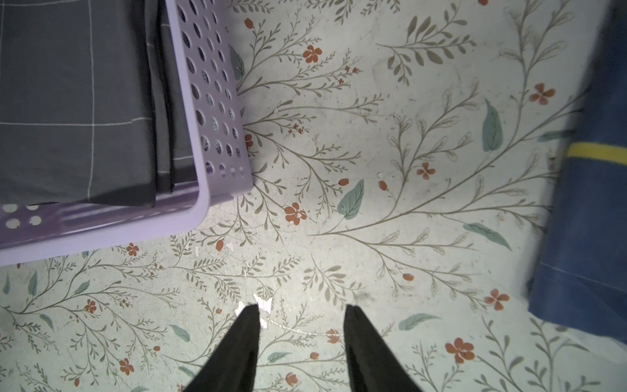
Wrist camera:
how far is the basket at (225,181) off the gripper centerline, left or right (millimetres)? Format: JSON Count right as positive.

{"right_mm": -52}

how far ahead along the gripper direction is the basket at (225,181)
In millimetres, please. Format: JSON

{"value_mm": 65}

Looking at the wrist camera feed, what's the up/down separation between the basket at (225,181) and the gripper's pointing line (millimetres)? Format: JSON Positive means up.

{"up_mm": 31}

